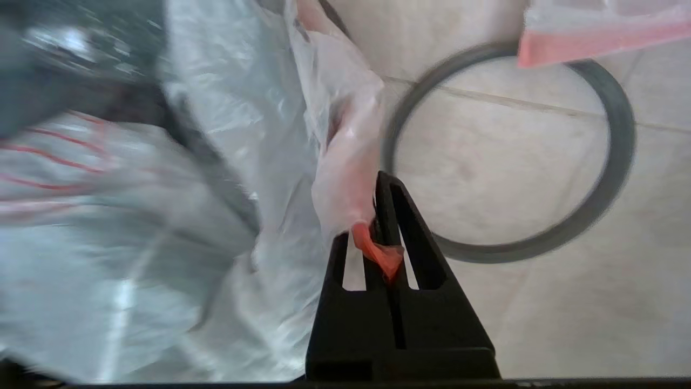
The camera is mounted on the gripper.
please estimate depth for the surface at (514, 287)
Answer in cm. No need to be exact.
48 cm.
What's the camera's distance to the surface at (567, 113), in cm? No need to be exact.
37 cm.
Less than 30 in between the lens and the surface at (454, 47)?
Yes.
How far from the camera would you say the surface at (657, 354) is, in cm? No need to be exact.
49 cm.
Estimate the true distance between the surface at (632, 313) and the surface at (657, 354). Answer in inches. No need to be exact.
3 in.
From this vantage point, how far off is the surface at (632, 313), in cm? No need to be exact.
47 cm.
